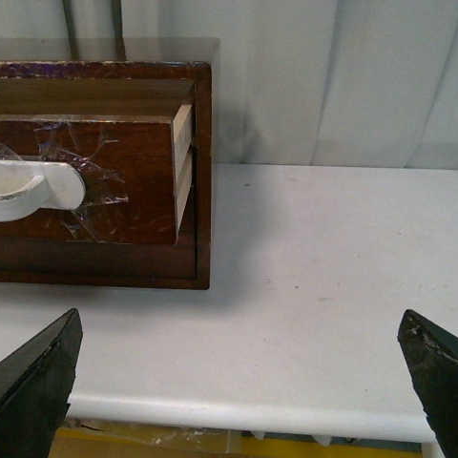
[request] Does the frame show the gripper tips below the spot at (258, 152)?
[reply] Yes.
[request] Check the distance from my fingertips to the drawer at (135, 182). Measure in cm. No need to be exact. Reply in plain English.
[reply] Right now, the drawer at (135, 182) is 13 cm from the gripper tips.
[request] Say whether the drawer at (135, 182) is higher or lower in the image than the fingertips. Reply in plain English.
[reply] The drawer at (135, 182) is higher in the image.
